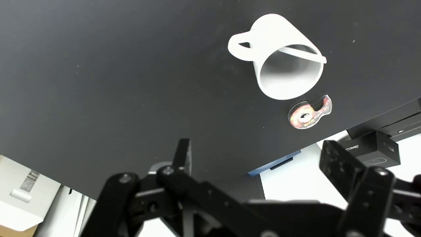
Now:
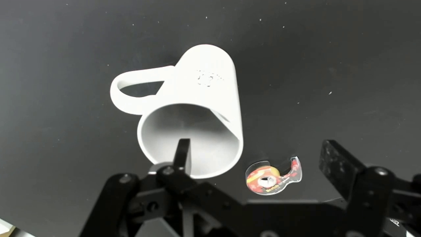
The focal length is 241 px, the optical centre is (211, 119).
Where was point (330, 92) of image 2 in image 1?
[351, 41]
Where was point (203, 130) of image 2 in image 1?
[277, 73]
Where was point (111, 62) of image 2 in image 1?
[199, 34]
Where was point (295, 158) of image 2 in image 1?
[326, 96]
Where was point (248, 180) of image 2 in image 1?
[291, 118]
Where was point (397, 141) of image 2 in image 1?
[398, 73]
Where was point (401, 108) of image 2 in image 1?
[400, 48]
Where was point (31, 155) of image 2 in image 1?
[117, 121]
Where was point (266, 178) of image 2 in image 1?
[305, 115]
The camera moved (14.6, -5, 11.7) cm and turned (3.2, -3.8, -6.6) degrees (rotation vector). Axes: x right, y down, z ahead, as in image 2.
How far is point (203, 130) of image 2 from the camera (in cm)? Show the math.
Match in image 1: (277, 73)
Lens distortion: small
With the camera's turn undone = (277, 73) rotated by (-3.2, 3.8, 6.6) degrees = (298, 95)
Disparity in x = 298 - 203 = 95 px
Pixels from centre = 298 - 211 = 87 px
Depth = (focal length × move right - pixels from centre × move ahead) / disparity = (241 × 14.6 - 87 × 11.7) / 95 = (3518.6 - 1017.9) / 95 = 2500.7 / 95 = 26.3 cm
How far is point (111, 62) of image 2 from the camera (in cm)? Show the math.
Match in image 1: (199, 34)
Lens distortion: small
With the camera's turn undone = (199, 34) rotated by (-3.2, 3.8, 6.6) degrees = (224, 49)
Disparity in x = 224 - 111 = 113 px
Pixels from centre = 224 - 211 = 13 px
Depth = (focal length × move right - pixels from centre × move ahead) / disparity = (241 × 14.6 - 13 × 11.7) / 113 = (3518.6 - 152.1) / 113 = 3366.5 / 113 = 29.8 cm
